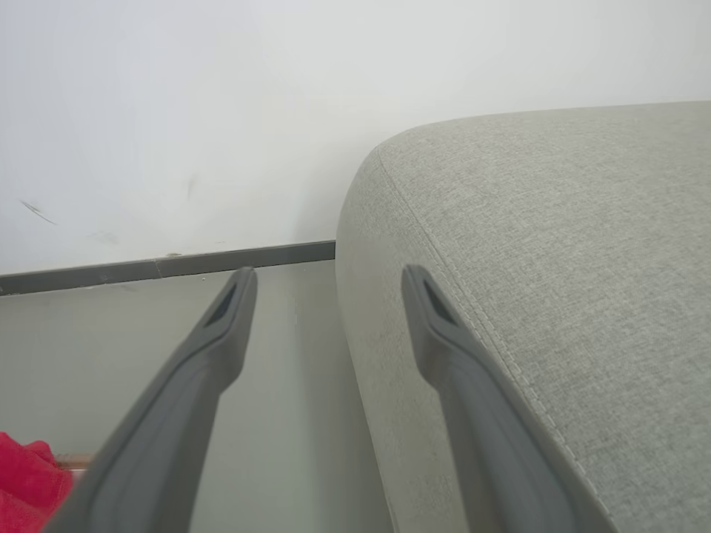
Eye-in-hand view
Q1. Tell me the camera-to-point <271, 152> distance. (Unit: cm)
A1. 59.6

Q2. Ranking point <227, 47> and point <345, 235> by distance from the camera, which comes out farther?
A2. point <227, 47>

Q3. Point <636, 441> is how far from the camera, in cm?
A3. 14.6

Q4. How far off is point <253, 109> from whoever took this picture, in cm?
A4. 54.7

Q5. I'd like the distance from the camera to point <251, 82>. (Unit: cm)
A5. 52.3

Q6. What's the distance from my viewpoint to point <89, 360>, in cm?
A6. 54.3

